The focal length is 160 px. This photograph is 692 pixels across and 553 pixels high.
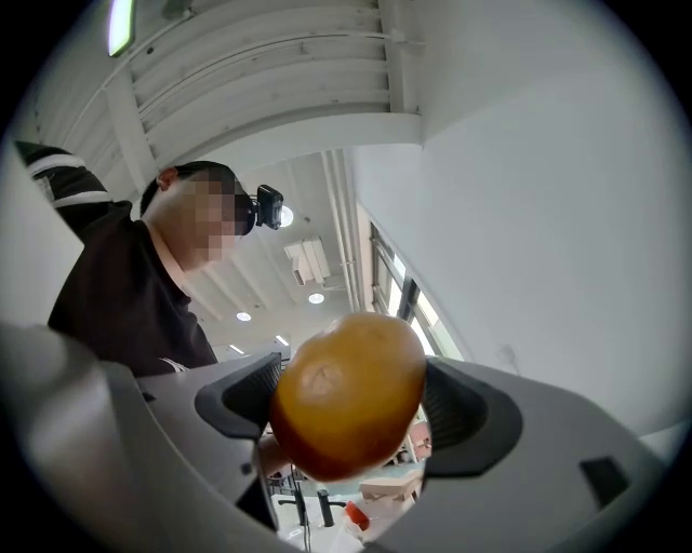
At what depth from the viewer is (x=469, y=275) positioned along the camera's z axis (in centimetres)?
89.8

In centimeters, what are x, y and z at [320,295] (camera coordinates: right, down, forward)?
(-101.7, 75.6, 576.7)

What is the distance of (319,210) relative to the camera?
11.695 ft

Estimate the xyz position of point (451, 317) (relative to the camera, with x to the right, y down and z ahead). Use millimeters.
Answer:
(815, 339, 1152)

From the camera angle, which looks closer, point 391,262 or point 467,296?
point 467,296

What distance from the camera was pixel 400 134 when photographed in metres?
0.805

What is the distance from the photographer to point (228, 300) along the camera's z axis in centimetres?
497.9

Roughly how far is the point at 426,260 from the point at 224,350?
24.210 feet

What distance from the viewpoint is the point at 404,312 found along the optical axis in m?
2.676

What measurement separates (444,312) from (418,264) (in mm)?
526

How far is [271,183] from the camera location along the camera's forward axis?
2866 millimetres

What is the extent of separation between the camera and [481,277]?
79.9 centimetres

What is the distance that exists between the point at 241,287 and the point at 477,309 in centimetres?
573.5

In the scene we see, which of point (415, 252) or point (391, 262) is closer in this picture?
point (415, 252)

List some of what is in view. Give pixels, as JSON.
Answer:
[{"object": "round golden-brown bun", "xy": [349, 394]}]

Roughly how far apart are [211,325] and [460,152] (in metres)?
8.701

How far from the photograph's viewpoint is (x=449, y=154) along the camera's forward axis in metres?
0.780

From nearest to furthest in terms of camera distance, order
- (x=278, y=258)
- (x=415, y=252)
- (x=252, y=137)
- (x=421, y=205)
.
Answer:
(x=252, y=137)
(x=421, y=205)
(x=415, y=252)
(x=278, y=258)
